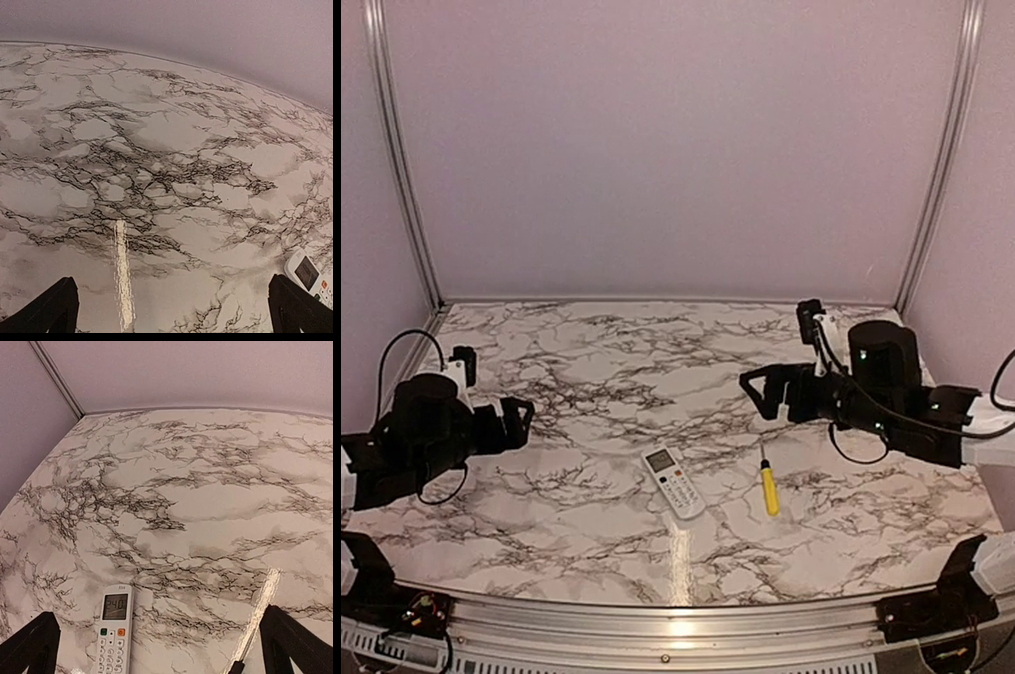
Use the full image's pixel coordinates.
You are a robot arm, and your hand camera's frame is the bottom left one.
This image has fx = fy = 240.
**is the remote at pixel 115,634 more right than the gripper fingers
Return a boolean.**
false

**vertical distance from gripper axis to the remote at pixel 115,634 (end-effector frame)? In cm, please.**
down 17.6

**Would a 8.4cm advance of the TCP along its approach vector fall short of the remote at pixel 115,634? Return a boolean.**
true

